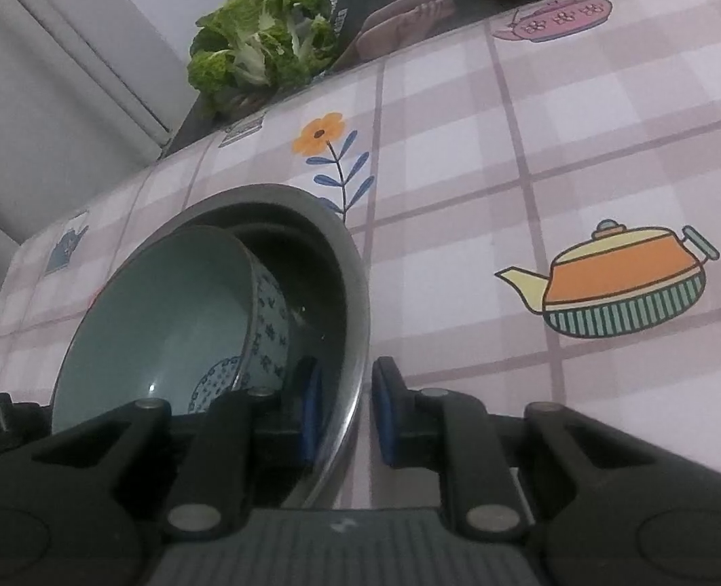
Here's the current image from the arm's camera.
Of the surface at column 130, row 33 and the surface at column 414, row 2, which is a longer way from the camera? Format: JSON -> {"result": "surface at column 130, row 33"}
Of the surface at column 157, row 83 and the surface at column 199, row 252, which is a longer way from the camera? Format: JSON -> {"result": "surface at column 157, row 83"}
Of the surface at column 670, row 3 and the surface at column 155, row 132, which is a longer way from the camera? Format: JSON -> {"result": "surface at column 155, row 132"}
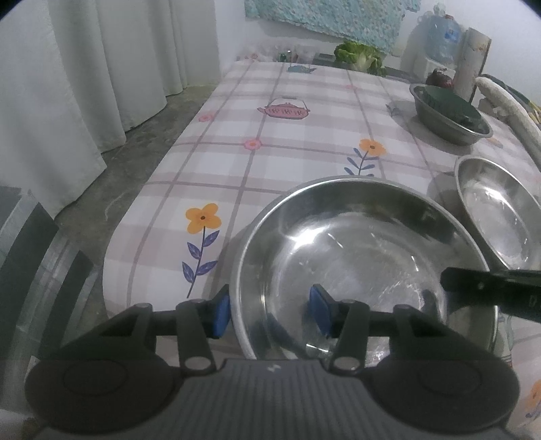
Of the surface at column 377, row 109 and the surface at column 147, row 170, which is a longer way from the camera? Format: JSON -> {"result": "surface at column 147, row 170"}
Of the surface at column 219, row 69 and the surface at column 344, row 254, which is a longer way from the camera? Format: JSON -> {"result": "surface at column 219, row 69"}
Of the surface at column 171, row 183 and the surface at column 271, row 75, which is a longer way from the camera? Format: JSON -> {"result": "surface at column 271, row 75"}
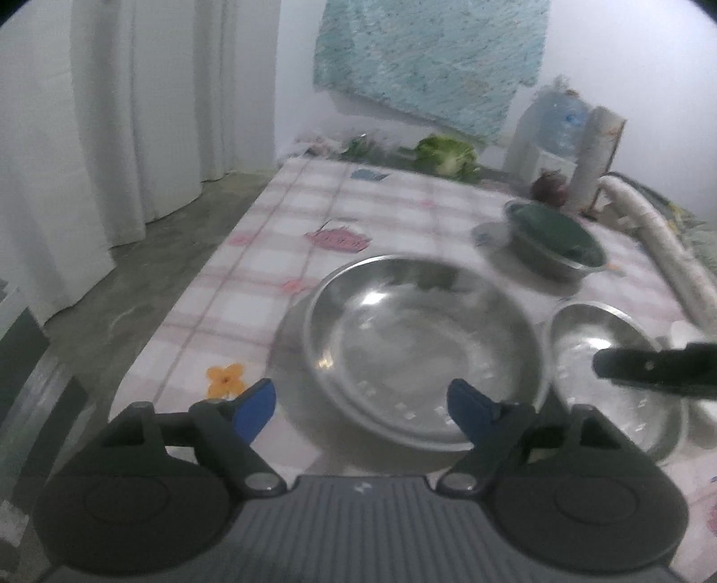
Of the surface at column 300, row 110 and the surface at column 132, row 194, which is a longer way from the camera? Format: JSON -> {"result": "surface at column 300, row 110"}
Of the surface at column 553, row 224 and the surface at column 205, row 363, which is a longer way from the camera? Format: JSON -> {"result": "surface at column 553, row 224"}
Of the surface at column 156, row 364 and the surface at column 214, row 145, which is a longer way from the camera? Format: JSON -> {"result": "surface at column 214, row 145"}
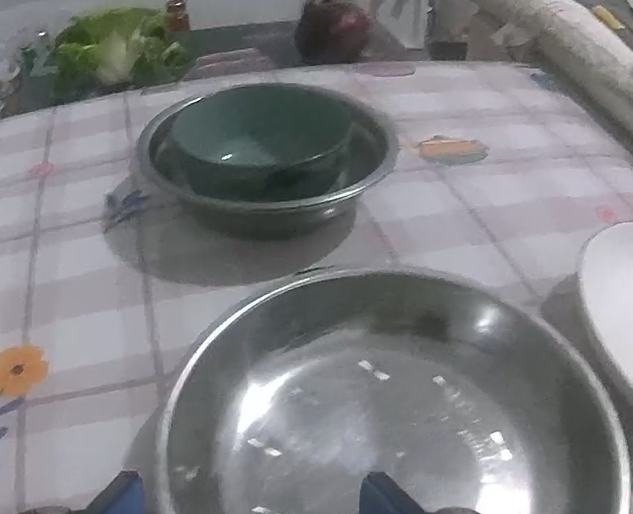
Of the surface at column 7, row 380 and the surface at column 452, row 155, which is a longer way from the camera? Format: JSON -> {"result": "surface at column 452, row 155"}
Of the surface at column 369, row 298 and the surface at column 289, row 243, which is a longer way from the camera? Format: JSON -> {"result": "surface at column 289, row 243"}
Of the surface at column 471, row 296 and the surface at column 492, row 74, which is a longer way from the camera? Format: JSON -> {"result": "surface at column 492, row 74"}
